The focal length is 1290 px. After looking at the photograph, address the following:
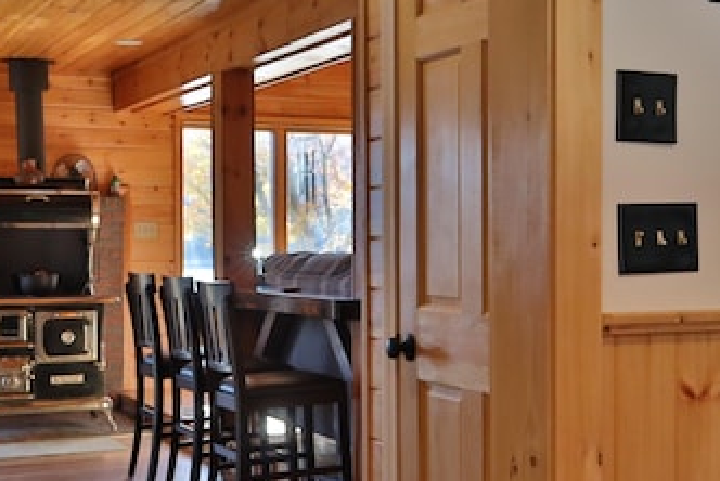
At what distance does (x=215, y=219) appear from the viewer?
729 centimetres

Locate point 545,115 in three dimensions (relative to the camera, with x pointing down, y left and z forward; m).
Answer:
(-0.22, -0.33, 2.31)

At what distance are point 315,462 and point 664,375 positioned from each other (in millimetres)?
3410

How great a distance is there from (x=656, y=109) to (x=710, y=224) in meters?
0.25

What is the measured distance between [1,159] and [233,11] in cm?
314

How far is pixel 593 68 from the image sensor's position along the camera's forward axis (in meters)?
2.33

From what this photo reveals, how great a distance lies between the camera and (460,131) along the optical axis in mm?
3011

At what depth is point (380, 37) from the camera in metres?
3.35

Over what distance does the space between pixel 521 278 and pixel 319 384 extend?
2.88 meters

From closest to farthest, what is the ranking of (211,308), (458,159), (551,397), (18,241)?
(551,397)
(458,159)
(211,308)
(18,241)

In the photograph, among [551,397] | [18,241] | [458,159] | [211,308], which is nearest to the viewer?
[551,397]

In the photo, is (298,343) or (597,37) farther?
(298,343)

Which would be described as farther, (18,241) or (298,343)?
(18,241)

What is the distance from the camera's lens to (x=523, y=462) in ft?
7.87

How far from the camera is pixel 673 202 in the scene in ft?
7.92

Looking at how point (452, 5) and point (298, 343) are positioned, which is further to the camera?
point (298, 343)

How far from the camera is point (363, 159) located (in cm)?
361

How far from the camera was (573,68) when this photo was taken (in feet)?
7.59

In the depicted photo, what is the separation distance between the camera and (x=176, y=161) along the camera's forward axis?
9.91 meters

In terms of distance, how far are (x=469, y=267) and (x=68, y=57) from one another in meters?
6.29

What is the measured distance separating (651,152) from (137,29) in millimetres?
5544

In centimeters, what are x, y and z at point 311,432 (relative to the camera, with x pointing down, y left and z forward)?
(81, 21, 549)

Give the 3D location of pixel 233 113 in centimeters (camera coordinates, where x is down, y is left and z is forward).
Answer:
(-71, 71, 731)
